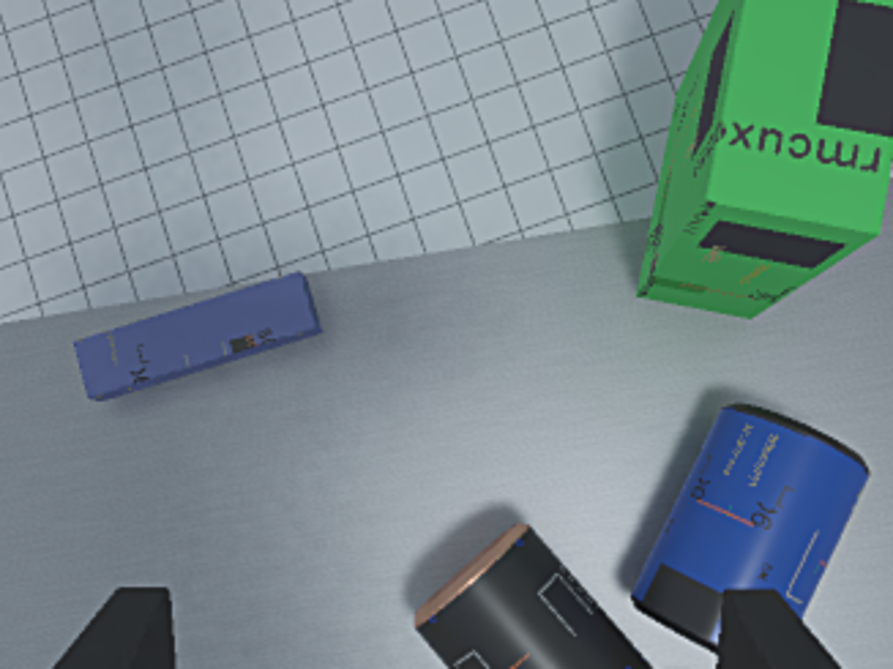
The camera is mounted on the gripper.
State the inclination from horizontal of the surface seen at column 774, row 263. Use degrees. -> 90 degrees
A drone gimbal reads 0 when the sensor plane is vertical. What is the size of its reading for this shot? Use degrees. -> 81 degrees
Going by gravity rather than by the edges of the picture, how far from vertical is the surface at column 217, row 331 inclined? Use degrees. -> 90 degrees
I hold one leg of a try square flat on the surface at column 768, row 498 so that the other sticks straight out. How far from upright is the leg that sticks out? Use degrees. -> 12 degrees
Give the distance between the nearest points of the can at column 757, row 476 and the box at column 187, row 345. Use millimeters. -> 201 mm
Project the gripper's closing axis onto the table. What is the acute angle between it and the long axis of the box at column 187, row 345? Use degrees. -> 17 degrees
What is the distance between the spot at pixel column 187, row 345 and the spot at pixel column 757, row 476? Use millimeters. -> 291 mm
